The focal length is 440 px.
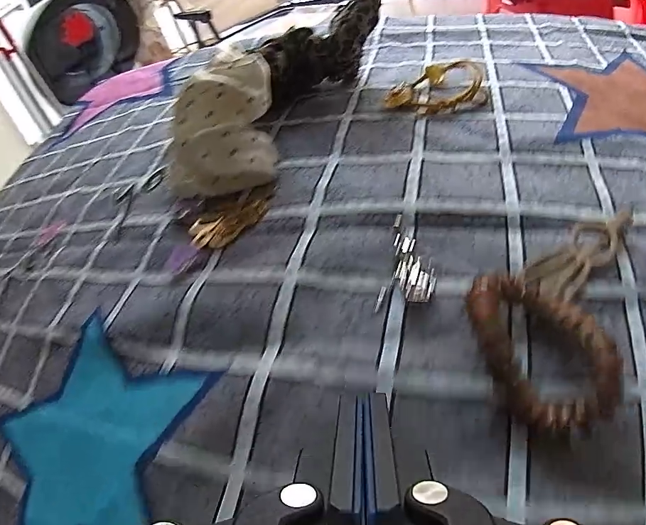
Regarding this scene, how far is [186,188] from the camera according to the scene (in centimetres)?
22.1

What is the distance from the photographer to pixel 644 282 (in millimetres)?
129

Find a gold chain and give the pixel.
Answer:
(440,95)

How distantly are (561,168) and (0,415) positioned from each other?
30.2cm

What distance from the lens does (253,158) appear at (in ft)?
0.699

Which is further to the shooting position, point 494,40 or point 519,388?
point 494,40

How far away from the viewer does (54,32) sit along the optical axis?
1.225 meters

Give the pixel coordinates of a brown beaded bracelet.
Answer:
(545,352)

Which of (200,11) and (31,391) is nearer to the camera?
(31,391)

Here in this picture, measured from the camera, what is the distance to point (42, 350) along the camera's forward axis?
0.190m

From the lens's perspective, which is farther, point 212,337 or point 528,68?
point 528,68

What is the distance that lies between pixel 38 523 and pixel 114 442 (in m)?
0.056

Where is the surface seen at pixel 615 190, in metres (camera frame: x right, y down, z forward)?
(0.128, -0.035, 0.161)

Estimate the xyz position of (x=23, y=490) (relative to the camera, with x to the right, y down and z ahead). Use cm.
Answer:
(-13.5, 9.5, 13.9)

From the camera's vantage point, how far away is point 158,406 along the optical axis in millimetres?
151

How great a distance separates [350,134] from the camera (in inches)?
9.13

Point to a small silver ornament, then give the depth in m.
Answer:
(411, 275), 0.159 m

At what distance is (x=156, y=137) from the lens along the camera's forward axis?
0.305 m

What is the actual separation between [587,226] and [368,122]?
0.132 meters

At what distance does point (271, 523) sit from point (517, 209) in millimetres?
152
